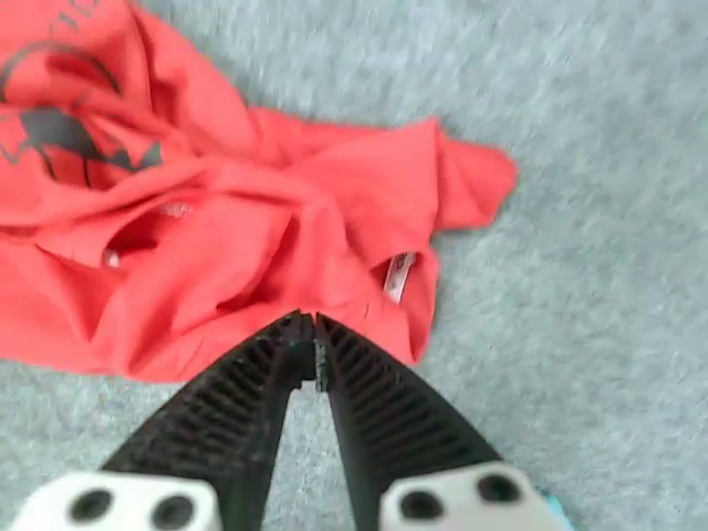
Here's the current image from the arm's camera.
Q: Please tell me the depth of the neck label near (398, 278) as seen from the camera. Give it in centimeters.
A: 24.8 cm
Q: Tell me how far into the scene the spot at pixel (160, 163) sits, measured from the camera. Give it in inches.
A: 8.8 in
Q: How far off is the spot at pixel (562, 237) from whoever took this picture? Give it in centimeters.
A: 26.3 cm
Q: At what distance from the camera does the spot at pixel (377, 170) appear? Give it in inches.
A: 9.3 in
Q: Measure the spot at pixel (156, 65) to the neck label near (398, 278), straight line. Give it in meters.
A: 0.148 m
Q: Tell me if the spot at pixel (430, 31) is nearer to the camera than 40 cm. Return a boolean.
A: true
